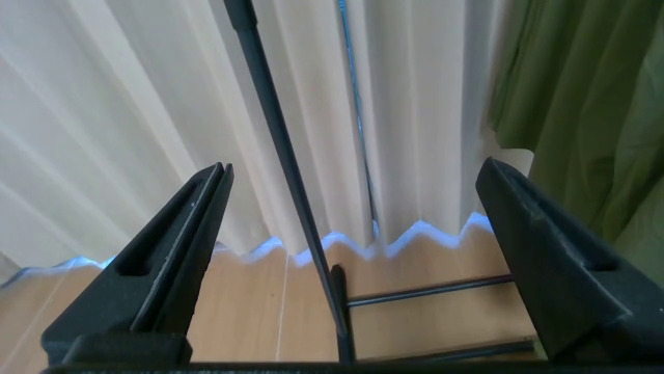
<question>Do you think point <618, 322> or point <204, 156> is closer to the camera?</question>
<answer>Point <618, 322> sits closer.</answer>
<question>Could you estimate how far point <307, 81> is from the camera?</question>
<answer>It's 27.9 in away.</answer>
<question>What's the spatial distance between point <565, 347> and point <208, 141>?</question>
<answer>It comes to 31.2 in.</answer>
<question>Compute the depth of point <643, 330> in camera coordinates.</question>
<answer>Around 3.2 in.</answer>
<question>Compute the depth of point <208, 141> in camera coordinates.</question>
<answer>I'd say 31.2 in.</answer>
